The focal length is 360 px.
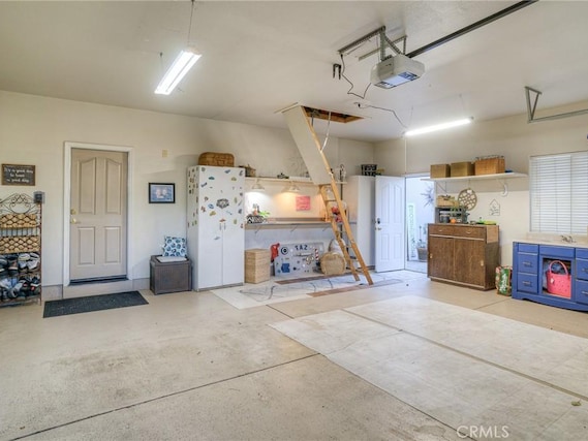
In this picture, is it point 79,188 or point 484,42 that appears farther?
point 79,188

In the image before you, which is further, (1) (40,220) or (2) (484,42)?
(1) (40,220)

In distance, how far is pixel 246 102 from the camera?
570 cm

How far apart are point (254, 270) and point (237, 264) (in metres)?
0.37

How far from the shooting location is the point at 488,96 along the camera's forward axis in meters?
5.16

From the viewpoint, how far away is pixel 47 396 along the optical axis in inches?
108

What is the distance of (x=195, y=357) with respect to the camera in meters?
3.41

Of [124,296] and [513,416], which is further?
[124,296]

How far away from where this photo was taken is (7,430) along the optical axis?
7.69 feet

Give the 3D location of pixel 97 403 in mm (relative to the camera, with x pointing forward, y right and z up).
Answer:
(2655, -1418, -1324)

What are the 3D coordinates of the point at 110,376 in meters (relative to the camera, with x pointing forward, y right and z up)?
(3.07, -1.54, -1.31)

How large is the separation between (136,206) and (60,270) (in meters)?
1.47

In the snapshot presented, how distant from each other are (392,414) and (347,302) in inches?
115

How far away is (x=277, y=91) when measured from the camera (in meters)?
5.12

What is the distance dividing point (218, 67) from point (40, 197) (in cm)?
338

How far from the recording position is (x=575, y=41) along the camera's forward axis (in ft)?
11.3

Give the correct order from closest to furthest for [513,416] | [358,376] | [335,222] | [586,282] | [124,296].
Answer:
1. [513,416]
2. [358,376]
3. [586,282]
4. [124,296]
5. [335,222]

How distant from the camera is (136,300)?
5.54 m

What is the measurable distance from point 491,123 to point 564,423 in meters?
5.52

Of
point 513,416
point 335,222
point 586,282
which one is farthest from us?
point 335,222

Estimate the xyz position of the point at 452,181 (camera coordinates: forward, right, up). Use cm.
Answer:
(709, 316, 79)

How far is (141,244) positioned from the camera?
624cm

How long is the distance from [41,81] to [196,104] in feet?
6.58
